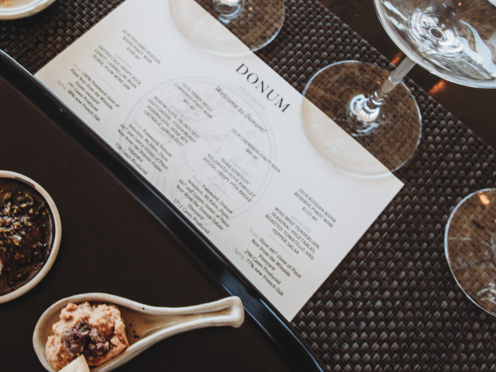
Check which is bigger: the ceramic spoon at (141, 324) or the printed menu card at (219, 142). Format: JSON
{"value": "printed menu card"}

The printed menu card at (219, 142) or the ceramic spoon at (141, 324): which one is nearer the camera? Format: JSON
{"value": "ceramic spoon"}

